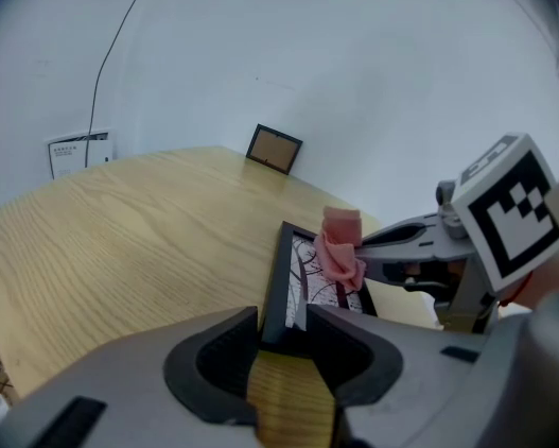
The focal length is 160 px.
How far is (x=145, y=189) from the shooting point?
178mm

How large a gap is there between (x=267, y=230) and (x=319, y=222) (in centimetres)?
12.5

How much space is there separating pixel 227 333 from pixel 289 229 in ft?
0.503

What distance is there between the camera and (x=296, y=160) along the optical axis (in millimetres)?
481

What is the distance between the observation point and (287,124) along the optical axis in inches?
17.17

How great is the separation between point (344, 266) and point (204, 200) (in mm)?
194

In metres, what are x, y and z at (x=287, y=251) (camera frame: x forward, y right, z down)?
(0.172, 0.009, 0.029)

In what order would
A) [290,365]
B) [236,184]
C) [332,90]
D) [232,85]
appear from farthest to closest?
[232,85]
[332,90]
[236,184]
[290,365]

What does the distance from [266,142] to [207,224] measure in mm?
384

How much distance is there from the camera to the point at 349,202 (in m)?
0.502

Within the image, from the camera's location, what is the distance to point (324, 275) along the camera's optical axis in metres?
0.163

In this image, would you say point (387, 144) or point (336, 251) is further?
point (387, 144)

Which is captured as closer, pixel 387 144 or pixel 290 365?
pixel 290 365

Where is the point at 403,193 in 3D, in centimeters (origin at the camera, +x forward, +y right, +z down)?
(44.3, 40.5, -9.9)

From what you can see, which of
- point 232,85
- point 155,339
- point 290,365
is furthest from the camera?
point 232,85

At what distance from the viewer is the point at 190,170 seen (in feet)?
0.883

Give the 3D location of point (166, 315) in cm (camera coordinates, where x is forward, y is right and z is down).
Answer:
(8.5, -7.6, 6.1)

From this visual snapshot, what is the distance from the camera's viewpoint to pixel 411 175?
41.3 centimetres

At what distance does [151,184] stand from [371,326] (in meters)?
0.283

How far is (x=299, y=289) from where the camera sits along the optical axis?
0.138 metres

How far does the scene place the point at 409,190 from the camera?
0.432 m

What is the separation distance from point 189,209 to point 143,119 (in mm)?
704

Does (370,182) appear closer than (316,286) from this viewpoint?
No
